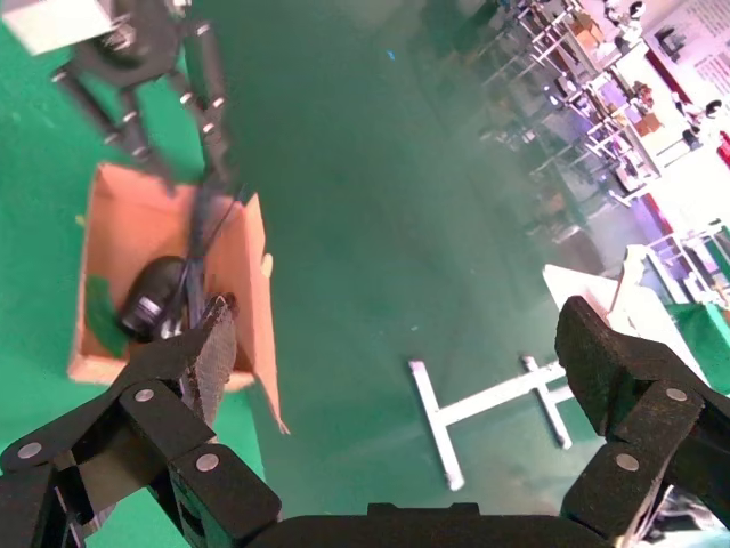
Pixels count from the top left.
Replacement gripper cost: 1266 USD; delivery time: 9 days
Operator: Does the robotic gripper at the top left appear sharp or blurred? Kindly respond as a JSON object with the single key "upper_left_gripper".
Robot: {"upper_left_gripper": "blurred"}
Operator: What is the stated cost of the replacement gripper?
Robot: The stated cost of the replacement gripper is 1266 USD.
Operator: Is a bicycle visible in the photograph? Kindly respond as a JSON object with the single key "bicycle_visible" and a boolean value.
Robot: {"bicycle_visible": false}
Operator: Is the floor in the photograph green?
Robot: Yes, it is green.
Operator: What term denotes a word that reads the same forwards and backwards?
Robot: Such a word is called a palindrome.
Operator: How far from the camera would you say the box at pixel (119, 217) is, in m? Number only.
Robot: 0.59
